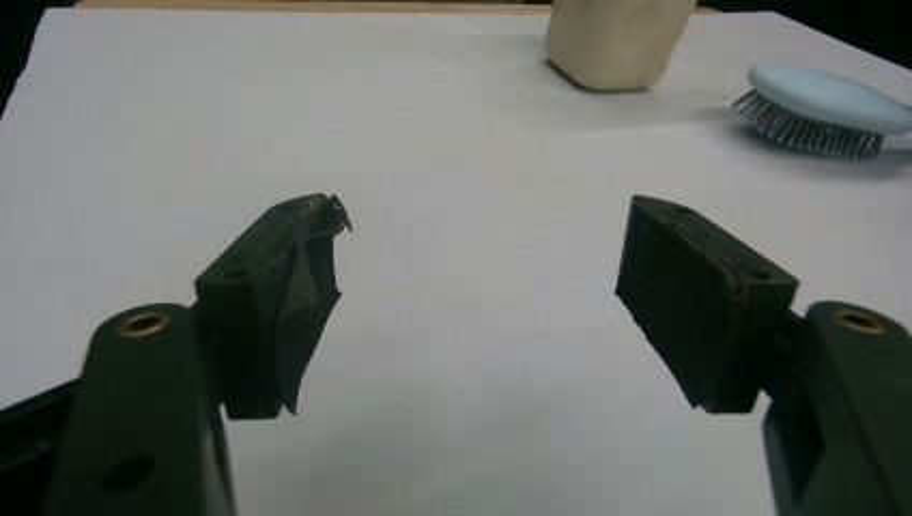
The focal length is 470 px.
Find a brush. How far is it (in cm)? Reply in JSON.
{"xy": [822, 112], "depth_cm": 29.3}
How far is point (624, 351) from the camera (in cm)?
17.6
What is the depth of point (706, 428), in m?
0.157
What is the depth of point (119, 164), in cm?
21.7
